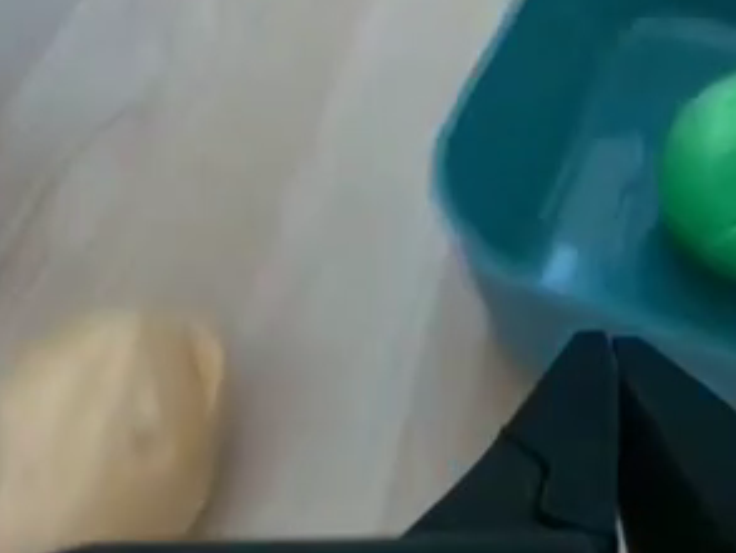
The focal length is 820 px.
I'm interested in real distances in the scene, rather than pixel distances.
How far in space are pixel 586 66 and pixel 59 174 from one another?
15.3cm

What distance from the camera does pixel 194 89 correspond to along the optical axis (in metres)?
0.26

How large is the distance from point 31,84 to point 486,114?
15.9 cm

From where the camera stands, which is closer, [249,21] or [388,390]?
[388,390]

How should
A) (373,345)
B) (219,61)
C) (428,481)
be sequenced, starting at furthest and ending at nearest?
(219,61)
(373,345)
(428,481)

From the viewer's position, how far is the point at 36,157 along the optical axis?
254mm

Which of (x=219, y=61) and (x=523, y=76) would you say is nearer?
(x=523, y=76)

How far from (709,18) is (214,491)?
0.19 m

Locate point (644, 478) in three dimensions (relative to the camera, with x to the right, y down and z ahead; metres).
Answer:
(0.028, 0.021, 0.080)

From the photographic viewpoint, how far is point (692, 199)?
0.597 feet

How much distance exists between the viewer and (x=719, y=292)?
19.4cm

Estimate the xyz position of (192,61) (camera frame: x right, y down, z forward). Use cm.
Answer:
(-5.3, -6.8, 26.9)

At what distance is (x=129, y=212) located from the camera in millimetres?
238

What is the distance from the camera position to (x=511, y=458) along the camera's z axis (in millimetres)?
71

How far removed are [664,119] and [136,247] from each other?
0.15 meters

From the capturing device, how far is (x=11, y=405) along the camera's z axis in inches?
6.81

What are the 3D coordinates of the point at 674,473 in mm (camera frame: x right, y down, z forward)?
(27, 18, 69)

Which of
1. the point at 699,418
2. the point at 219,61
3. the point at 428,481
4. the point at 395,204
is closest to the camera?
the point at 699,418

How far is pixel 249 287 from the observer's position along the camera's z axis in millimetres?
219

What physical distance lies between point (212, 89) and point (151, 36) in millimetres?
34

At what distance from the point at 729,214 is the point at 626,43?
0.09 m

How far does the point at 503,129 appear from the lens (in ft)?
0.62

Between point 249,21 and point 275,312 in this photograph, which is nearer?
point 275,312
